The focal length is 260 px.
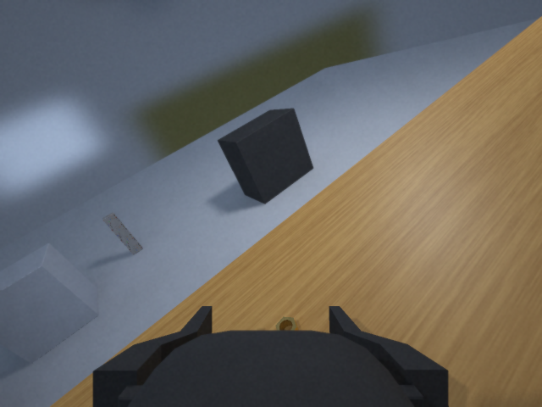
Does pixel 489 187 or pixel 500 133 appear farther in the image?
pixel 500 133

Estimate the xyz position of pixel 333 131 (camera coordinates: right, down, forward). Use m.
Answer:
(0.581, -0.676, 2.467)

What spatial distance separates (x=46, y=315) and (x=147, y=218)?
3.756 ft

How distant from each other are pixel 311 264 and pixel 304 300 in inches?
1.30

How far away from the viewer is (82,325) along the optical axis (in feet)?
4.769

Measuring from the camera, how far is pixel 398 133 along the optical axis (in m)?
0.343

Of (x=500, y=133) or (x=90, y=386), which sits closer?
(x=90, y=386)

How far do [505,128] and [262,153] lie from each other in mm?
1488

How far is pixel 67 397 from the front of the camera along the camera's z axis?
7.72 inches

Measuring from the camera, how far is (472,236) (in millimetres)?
180

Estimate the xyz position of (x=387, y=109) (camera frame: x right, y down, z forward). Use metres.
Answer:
(1.057, -0.849, 2.398)

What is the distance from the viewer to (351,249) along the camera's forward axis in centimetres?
21.1

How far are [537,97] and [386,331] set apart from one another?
1.071ft

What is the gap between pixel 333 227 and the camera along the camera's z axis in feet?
0.789

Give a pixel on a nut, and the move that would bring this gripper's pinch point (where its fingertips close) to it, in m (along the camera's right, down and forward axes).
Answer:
(286,323), offset (0.011, 0.016, 0.031)

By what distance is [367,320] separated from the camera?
16.0 centimetres

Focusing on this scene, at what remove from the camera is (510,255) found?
0.525ft

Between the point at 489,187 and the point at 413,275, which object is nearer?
the point at 413,275
